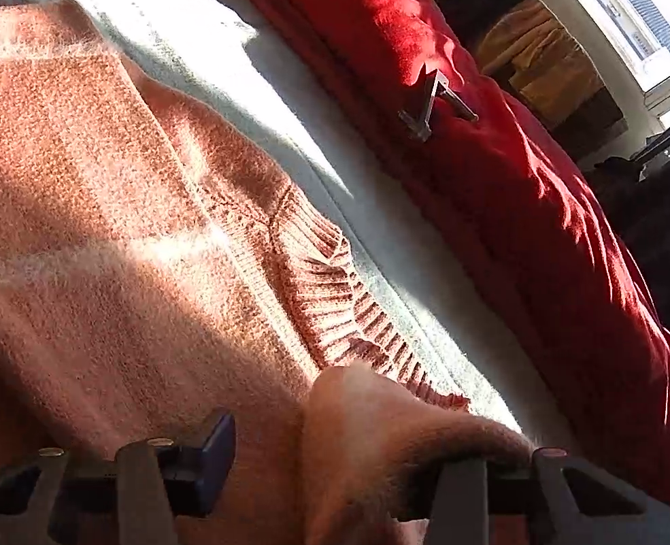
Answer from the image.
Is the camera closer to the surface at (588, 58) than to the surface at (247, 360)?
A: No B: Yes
A
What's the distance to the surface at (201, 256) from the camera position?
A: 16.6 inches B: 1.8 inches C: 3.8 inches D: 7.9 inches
D
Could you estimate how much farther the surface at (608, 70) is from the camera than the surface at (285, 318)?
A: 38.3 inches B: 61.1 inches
B
